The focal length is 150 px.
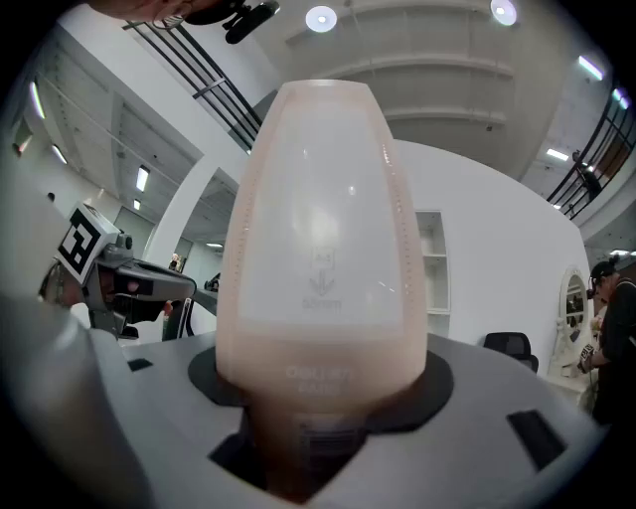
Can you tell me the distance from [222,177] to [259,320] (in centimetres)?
206.4

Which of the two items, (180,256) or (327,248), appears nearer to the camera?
(327,248)

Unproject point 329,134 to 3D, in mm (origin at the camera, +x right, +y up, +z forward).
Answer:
(7, 81, 88)

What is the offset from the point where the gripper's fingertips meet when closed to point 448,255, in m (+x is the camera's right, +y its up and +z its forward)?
(0.696, 0.035, 0.553)

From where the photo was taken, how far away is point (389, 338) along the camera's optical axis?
0.197 feet

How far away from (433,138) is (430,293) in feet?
13.160

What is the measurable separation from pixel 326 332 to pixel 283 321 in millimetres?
19

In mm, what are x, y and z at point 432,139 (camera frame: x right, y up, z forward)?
(2689, 2688, 2562)

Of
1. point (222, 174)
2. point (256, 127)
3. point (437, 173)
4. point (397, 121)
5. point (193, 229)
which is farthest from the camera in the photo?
point (193, 229)

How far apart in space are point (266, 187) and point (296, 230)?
31mm

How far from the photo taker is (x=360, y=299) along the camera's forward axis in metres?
0.065

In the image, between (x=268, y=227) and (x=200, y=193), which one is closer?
(x=268, y=227)

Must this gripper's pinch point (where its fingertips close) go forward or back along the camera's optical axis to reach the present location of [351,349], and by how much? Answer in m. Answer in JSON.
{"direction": "back", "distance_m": 0.048}

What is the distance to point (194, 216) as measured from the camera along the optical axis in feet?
9.189

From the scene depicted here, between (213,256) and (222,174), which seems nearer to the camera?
(222,174)

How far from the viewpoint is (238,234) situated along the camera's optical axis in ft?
0.232

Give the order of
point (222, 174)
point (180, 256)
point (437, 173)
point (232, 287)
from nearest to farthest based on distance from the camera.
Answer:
point (232, 287) < point (437, 173) < point (222, 174) < point (180, 256)

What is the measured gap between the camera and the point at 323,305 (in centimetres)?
6.5

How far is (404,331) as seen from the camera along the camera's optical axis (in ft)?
0.200

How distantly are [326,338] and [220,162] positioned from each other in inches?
76.73

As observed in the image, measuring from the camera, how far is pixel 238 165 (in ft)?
5.208

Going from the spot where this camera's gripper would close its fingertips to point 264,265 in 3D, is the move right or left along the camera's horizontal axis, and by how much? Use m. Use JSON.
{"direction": "left", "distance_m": 0.019}

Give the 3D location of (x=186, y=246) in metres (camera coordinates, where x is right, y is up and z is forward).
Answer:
(-5.403, 0.266, 4.925)

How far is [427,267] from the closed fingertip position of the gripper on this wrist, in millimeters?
1055

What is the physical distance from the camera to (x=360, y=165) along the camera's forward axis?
8.2cm

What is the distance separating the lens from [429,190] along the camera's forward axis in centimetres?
103.5
